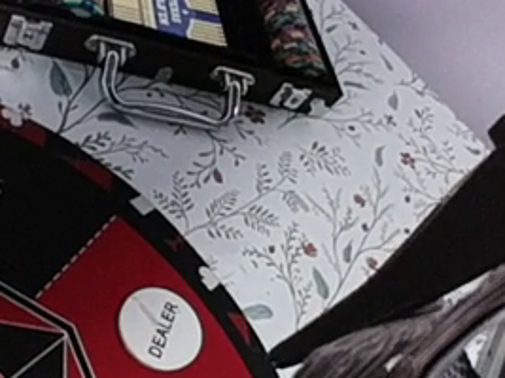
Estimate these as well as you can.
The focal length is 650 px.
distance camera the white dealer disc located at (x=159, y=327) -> Around 332 mm.
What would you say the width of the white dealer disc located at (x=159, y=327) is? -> It's about 48 mm across.
